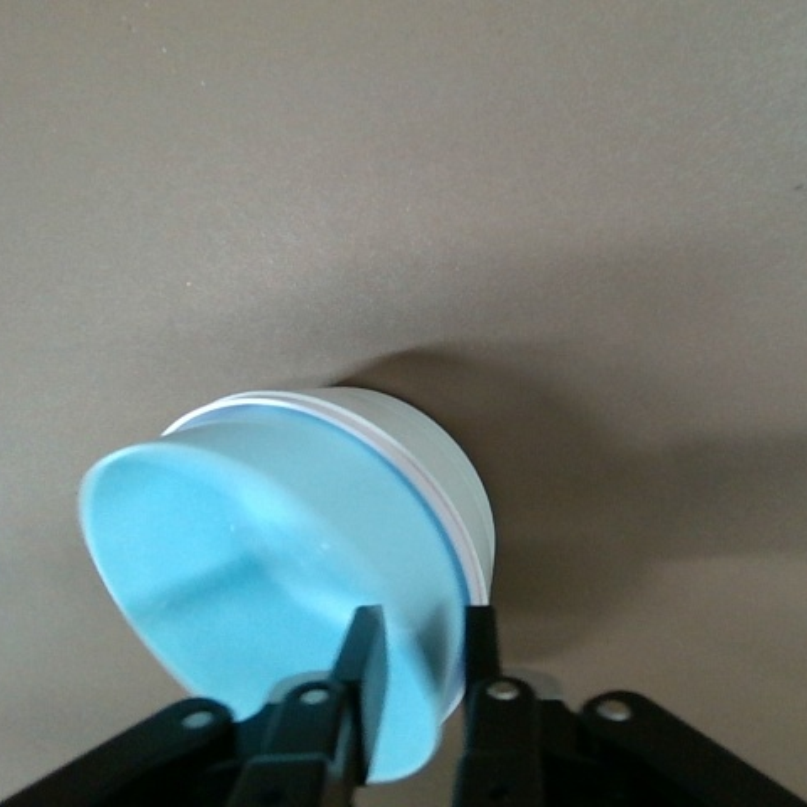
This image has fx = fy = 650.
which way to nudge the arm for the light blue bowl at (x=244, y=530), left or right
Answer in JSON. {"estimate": "left"}
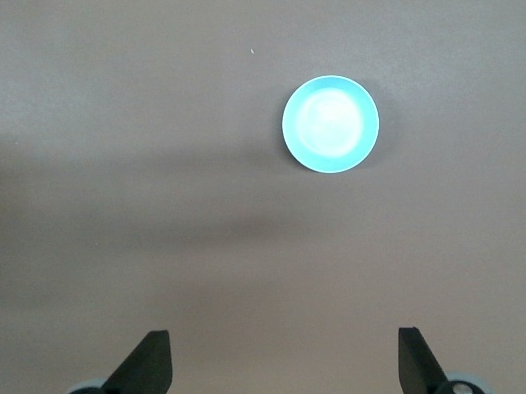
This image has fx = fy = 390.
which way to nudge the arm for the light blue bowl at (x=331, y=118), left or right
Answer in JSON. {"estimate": "right"}
